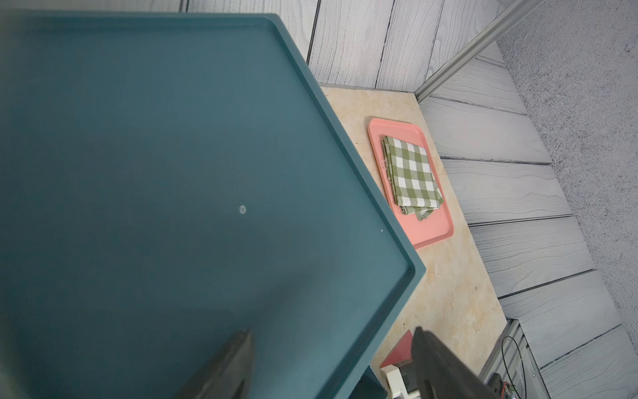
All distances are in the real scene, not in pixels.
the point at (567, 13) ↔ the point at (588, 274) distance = 56.0 cm
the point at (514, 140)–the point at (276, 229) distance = 72.4 cm
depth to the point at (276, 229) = 12.2 cm
